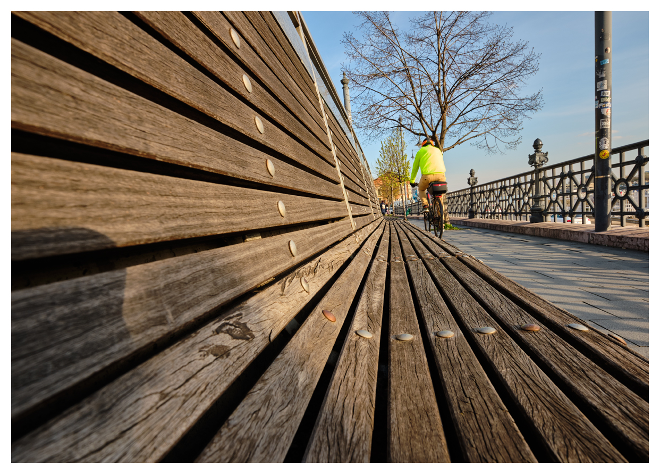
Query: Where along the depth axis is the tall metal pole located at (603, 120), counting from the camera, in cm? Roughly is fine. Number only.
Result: 441
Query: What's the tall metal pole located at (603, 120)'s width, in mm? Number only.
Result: 182
